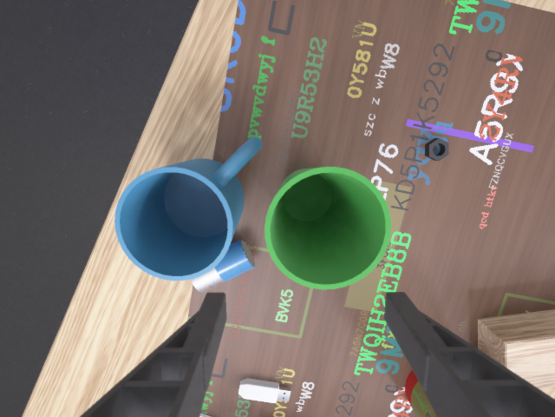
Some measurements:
Report the depth value at the plug at <264, 391>. Give it in millimeters. A rough figure will do. Tell me briefly.
Answer: Roughly 313 mm from the viewpoint.
Report the depth value at the surface at <311, 312>. Give it in millimeters. A rough figure will do. Tell me briefly.
Answer: Roughly 308 mm from the viewpoint.
Report the depth value at the nut at <442, 151>. Give it in millimeters. A rough figure will do. Tell me briefly.
Answer: Roughly 275 mm from the viewpoint.
Report the depth value at the cup at <327, 227>. Give it in millimeters. A rough figure will do. Tell me briefly.
Answer: Roughly 260 mm from the viewpoint.
Report the depth value at the block at <522, 345>. Give it in millimeters. A rough figure will do. Tell me briefly.
Answer: Roughly 275 mm from the viewpoint.
Report the depth value at the mug at <183, 215>. Give it in millimeters. A rough figure will do. Tell me briefly.
Answer: Roughly 283 mm from the viewpoint.
whats closer to the camera the surface at <155, 313> or the surface at <349, 281>
Tell me briefly.
Answer: That would be the surface at <349, 281>.
Which lies at a shorter distance from the camera: the battery at <227, 267> or the surface at <81, 186>? Tell me briefly.
Answer: The battery at <227, 267> sits closer.
